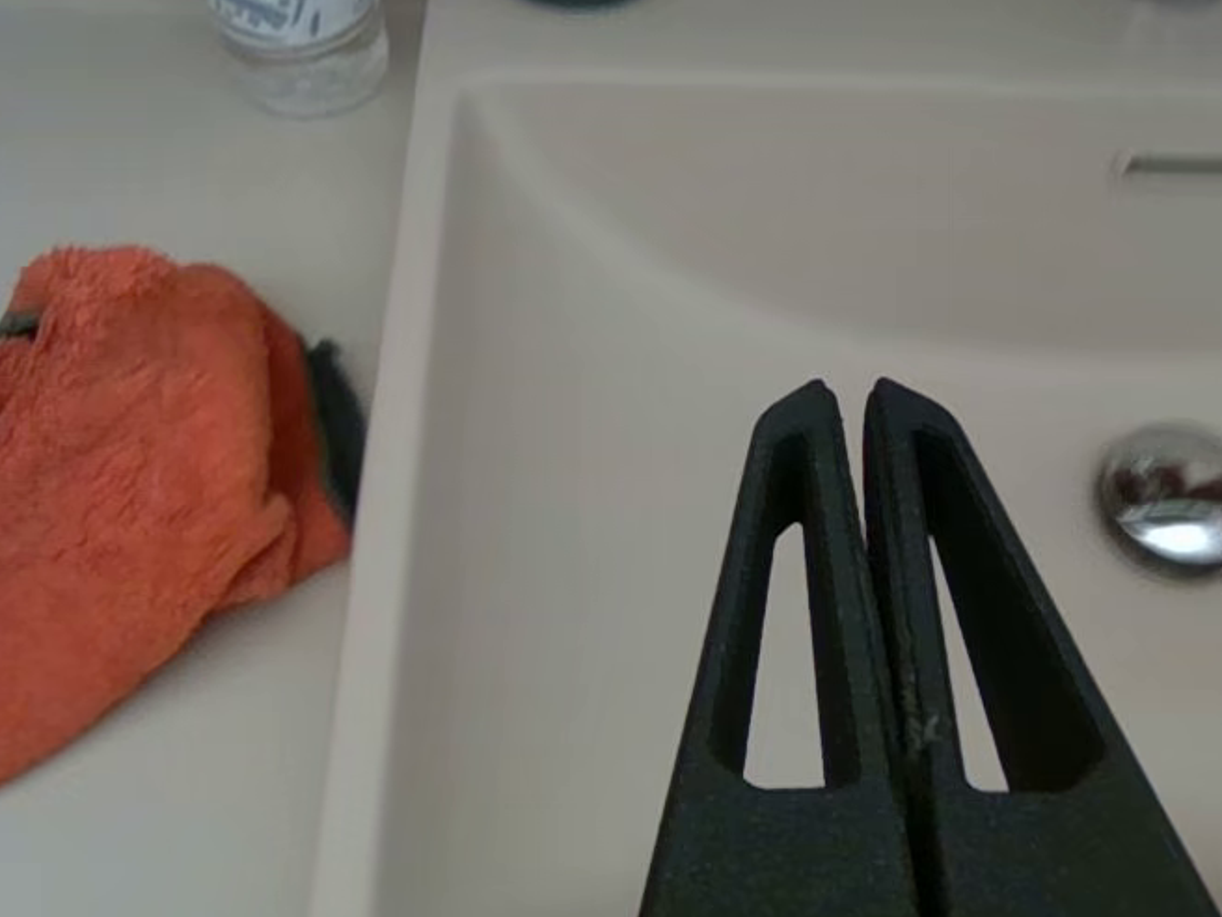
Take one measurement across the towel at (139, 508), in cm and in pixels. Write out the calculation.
True size ≈ 16.1 cm
Endpoints: (18, 778), (242, 280)
Size in pixels = sqrt((242 - 18)^2 + (778 - 280)^2) = 546 px
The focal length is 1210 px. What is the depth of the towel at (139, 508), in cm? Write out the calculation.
Depth = focal length * true size / size in pixels = 1210 * 16.1 / 546 = 35.7 cm
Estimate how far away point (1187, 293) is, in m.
0.523
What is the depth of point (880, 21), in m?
0.476
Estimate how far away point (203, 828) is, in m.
0.339
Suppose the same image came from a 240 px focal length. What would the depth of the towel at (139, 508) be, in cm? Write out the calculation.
Depth = focal length * true size / size in pixels = 240 * 16.1 / 546 = 7.1 cm
